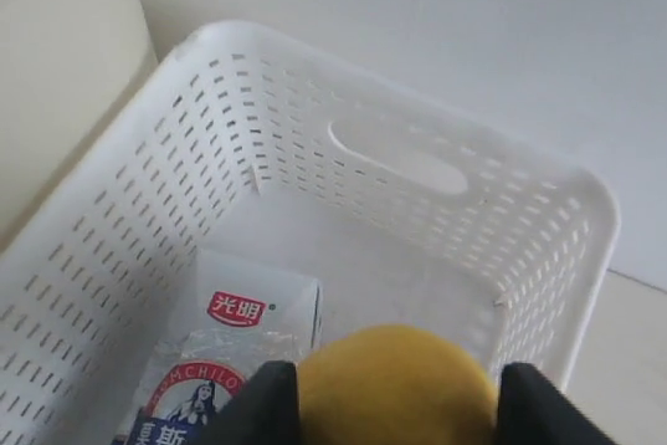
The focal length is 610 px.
**What distance is the milk carton at 205,387 from the robot's fingertips, in millimeters? Just the number.**
88

